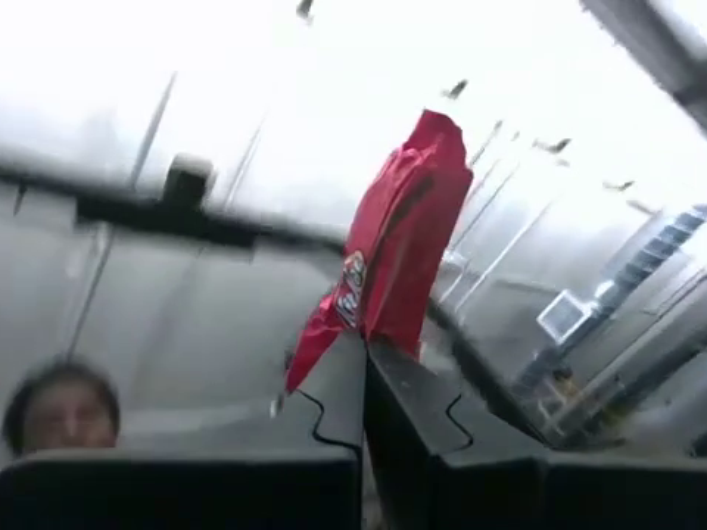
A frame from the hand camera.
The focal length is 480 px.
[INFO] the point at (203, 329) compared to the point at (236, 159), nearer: The point at (236, 159)
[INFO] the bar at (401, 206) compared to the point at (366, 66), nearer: The bar at (401, 206)
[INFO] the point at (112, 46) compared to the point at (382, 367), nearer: The point at (382, 367)
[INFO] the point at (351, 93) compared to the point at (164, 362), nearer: The point at (351, 93)
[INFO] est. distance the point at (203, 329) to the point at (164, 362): 0.3 m
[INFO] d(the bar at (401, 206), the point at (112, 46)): 1.7 m
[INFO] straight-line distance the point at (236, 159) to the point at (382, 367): 2.0 m
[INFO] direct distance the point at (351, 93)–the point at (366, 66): 0.1 m
